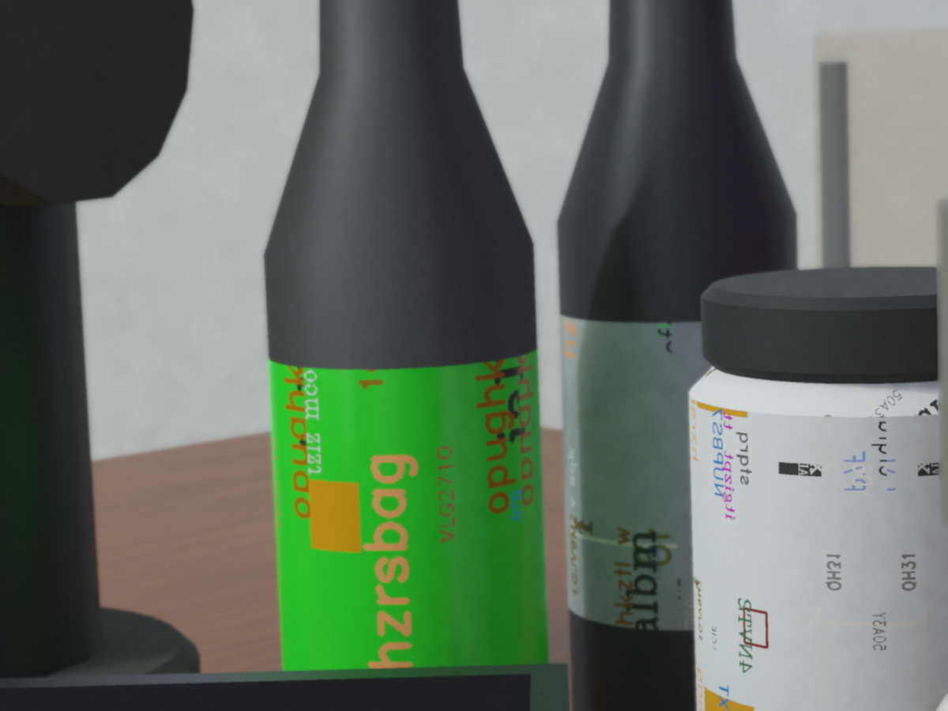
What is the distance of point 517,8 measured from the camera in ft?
8.86

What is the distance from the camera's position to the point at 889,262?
2.22 m

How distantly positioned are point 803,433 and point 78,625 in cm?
23.5

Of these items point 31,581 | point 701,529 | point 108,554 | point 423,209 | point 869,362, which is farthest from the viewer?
point 108,554

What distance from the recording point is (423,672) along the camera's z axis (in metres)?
0.43

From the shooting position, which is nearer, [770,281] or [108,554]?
[770,281]

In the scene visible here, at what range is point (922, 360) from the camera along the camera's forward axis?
39.3 centimetres

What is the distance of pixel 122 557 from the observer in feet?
2.82

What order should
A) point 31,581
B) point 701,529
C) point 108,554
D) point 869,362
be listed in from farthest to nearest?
point 108,554 → point 31,581 → point 701,529 → point 869,362

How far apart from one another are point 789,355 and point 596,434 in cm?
16.6

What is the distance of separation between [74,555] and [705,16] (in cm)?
20.2

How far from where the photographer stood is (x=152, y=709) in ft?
1.40

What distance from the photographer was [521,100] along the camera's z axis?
2715 millimetres

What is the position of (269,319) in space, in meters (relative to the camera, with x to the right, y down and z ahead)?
(-0.045, -0.008, 0.502)

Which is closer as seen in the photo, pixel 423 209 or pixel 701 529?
pixel 701 529

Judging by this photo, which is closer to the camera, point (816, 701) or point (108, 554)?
point (816, 701)

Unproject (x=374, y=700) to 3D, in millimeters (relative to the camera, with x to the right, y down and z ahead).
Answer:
(-18, 64, 426)

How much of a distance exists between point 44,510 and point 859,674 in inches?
9.11

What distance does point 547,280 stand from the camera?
8.966 feet

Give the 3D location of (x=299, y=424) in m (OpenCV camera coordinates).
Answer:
(-0.038, 0.015, 0.494)

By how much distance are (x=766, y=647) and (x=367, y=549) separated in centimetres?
11.2

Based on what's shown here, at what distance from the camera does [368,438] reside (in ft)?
1.59
